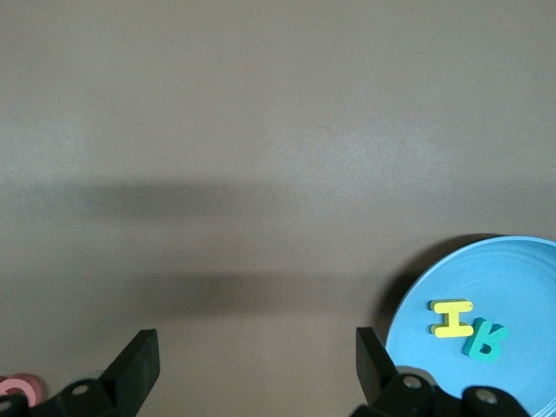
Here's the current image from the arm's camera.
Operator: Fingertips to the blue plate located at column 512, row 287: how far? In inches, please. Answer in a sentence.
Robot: That's about 9.2 inches.
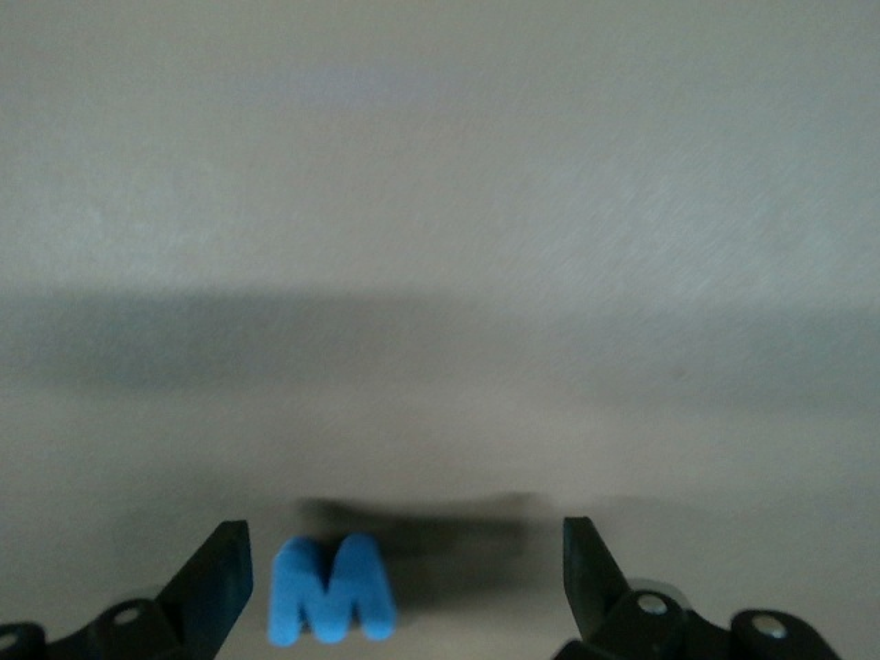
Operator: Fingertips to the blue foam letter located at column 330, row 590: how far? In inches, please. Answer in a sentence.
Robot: That's about 1.2 inches.
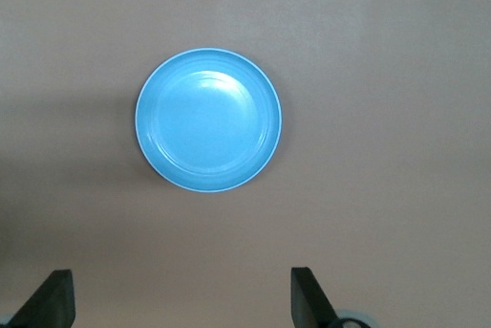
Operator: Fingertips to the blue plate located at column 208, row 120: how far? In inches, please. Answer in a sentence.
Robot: That's about 14.3 inches.
